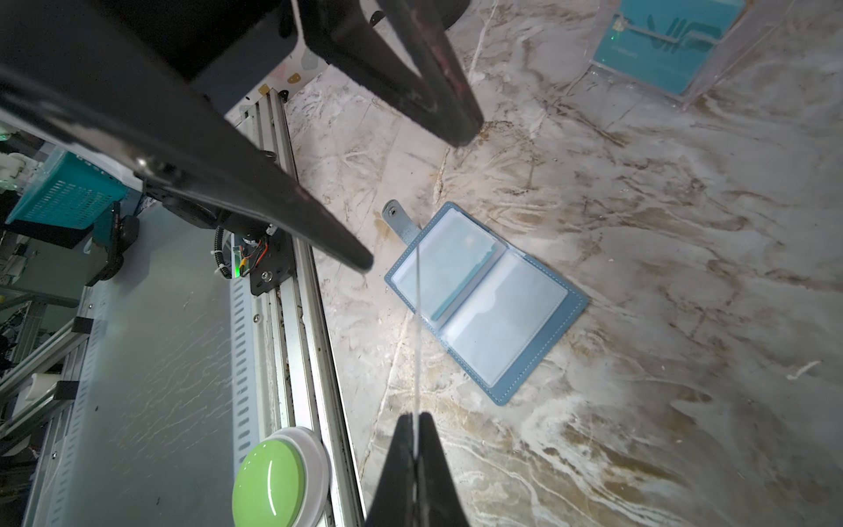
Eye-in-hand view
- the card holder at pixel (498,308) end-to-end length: 6.2 inches.
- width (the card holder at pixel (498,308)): 4.0 inches.
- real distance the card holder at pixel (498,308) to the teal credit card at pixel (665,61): 9.2 inches.
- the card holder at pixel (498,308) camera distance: 9.6 inches.
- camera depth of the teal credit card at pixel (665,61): 9.5 inches.
